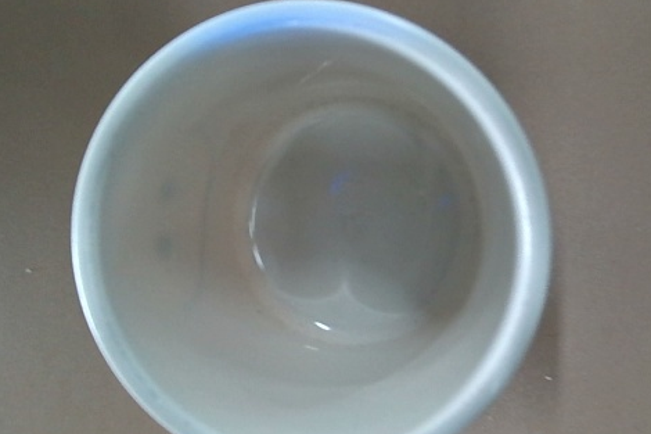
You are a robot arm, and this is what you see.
Q1. For my lab report, what is the width of the mug? A rough figure will do. Tell me briefly.
A1. Maybe 97 mm.

Q2. camera to the mug distance pls
A rough figure will do. Tell me briefly.
A2. Looks like 191 mm.

